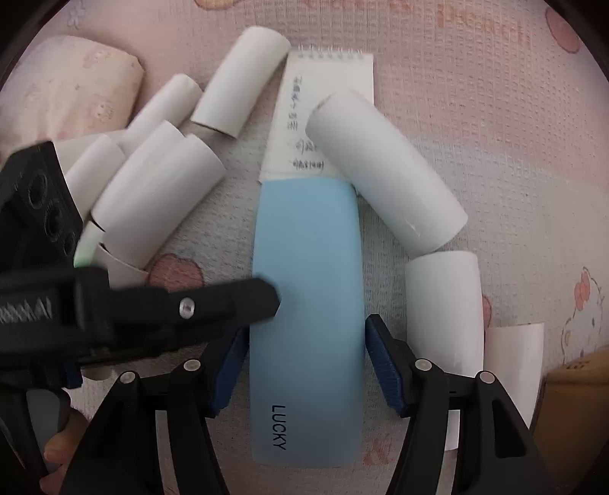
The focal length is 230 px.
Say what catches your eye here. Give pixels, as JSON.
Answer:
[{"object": "case", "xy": [152, 198]}]

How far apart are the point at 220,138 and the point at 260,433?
18.8 cm

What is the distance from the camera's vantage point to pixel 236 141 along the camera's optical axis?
15.0 centimetres

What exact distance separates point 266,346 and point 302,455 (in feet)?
0.20

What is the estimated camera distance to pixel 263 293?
0.09 meters

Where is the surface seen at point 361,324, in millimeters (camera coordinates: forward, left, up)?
(106, -28, -32)

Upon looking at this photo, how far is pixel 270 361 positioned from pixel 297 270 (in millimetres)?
45

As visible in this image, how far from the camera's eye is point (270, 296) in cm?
9.5

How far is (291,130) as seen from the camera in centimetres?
14.6

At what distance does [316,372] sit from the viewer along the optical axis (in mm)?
97

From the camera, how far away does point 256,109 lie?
0.494ft

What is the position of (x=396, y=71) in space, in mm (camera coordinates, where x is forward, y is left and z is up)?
(142, -81, 161)

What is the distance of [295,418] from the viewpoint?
0.09m

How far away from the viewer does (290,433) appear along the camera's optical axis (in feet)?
0.29

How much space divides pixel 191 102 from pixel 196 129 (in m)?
0.03

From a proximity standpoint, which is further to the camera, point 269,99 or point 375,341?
point 269,99

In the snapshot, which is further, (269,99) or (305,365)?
(269,99)
